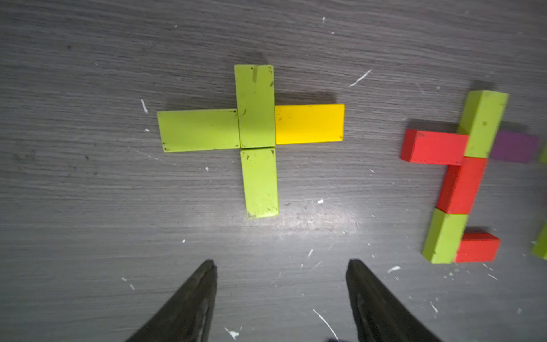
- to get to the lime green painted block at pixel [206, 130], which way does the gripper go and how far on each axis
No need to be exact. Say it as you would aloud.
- Fifty-nine millimetres left; forty-two millimetres up; eighty-seven millimetres forward.
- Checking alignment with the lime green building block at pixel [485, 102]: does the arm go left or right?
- Right.
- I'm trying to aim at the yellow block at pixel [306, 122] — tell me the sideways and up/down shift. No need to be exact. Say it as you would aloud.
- Twenty-four millimetres right; forty-four millimetres up.
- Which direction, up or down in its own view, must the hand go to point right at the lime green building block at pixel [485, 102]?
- Up.
